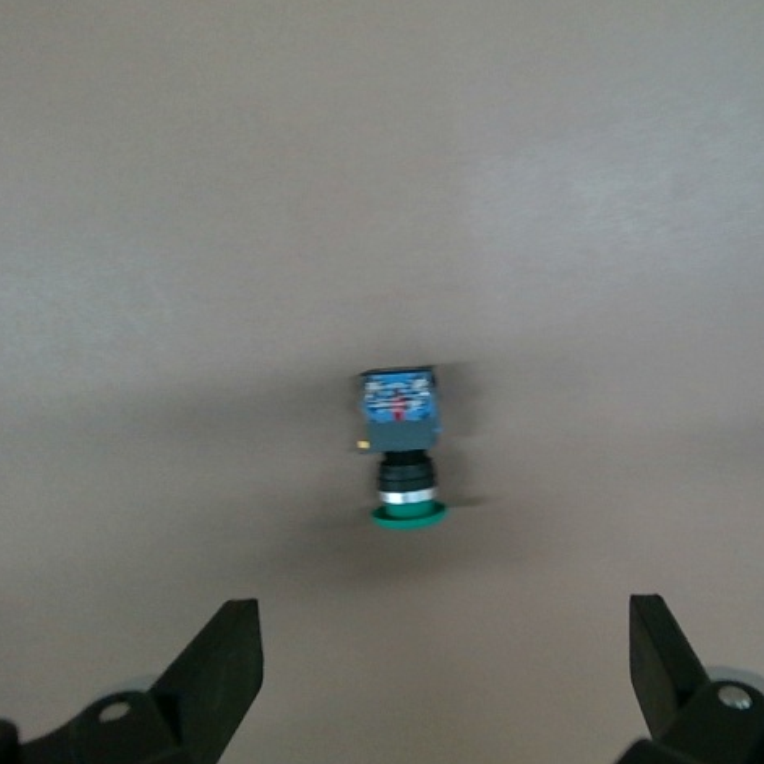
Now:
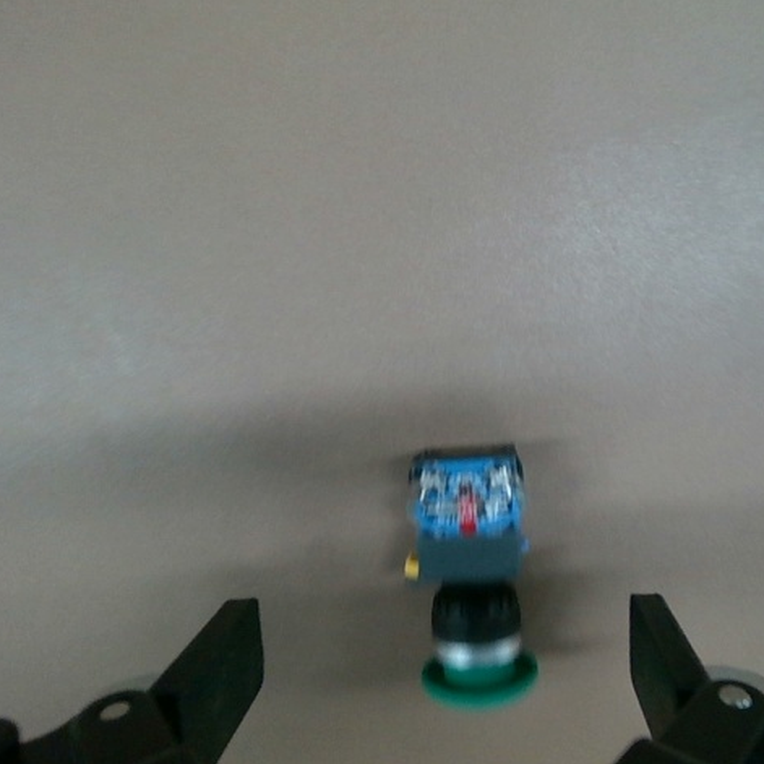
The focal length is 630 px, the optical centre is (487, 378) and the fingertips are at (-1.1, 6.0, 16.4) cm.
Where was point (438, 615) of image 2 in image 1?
[381, 474]
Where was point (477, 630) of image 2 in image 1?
[406, 482]
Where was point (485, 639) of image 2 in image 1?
[413, 489]
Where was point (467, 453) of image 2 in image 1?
[399, 370]
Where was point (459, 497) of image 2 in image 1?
[393, 397]
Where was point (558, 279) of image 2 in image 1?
[463, 254]
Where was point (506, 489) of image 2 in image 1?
[425, 391]
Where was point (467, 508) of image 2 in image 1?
[398, 404]
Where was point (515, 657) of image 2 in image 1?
[433, 502]
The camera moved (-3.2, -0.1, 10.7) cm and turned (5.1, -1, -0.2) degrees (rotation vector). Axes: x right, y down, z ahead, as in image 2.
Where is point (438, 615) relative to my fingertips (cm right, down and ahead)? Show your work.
In image 1: (381, 474)
Lens distortion: small
With the camera's turn undone = (381, 474) rotated by (-5.1, 1, 0.2) degrees = (390, 532)
Parallax in y = 532 - 615 = -83 px
Pixels from centre = 532 - 378 = 154 px
Depth = (focal length × move down - pixels from centre × move ahead) / parallax = (630 × (-0.1) - 154 × 10.7) / (-83) = (-63 - 1647.8) / (-83) = -1710.8 / (-83) = 20.6 cm
Right of the camera = (x - centre x) × depth / focal length = (438 - 487) × 20.6 / 630 = -1.6 cm
Down from the camera = (y - centre y) × depth / focal length = (615 - 378) × 20.6 / 630 = 7.7 cm
Offset = (right, down, depth) - fingertips = (-1.6, 7.7, 20.6) - (-1.1, 6.0, 16.4) = (-0.5, 1.7, 4.2) cm
Would the fingertips close on that exact spot? no
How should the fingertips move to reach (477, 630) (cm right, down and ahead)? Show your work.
In image 1: (406, 482)
Lens distortion: small
With the camera's turn undone = (406, 482) rotated by (-5.1, 1, 0.2) degrees = (415, 540)
Parallax in y = 540 - 630 = -90 px
Pixels from centre = 540 - 378 = 162 px
Depth = (focal length × move down - pixels from centre × move ahead) / parallax = (630 × (-0.1) - 162 × 10.7) / (-90) = (-63 - 1733.4) / (-90) = -1796.4 / (-90) = 20.0 cm
Right of the camera = (x - centre x) × depth / focal length = (477 - 487) × 20.0 / 630 = -0.3 cm
Down from the camera = (y - centre y) × depth / focal length = (630 - 378) × 20.0 / 630 = 8.0 cm
Offset = (right, down, depth) - fingertips = (-0.3, 8.0, 20.0) - (-1.1, 6.0, 16.4) = (0.8, 2.0, 3.6) cm
Would the fingertips close on that exact spot? no
